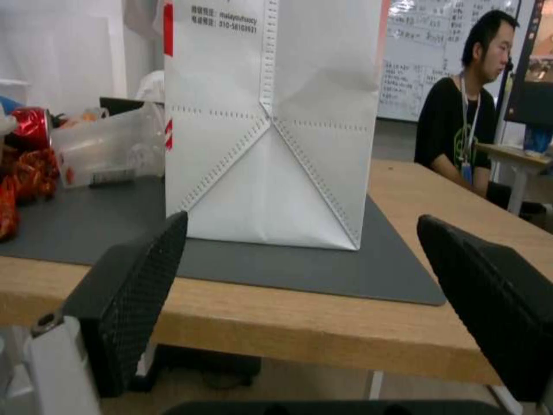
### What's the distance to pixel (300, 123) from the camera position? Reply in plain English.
The camera is separated from pixel (300, 123) by 9.9 in.

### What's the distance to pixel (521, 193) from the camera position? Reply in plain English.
The camera is separated from pixel (521, 193) by 43.9 in.

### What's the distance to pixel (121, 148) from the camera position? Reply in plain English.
The camera is separated from pixel (121, 148) by 15.3 in.

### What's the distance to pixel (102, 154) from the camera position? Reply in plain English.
The camera is separated from pixel (102, 154) by 14.7 in.

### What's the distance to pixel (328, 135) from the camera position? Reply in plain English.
The camera is separated from pixel (328, 135) by 10.0 in.

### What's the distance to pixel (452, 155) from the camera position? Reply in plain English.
The camera is separated from pixel (452, 155) by 62.6 in.

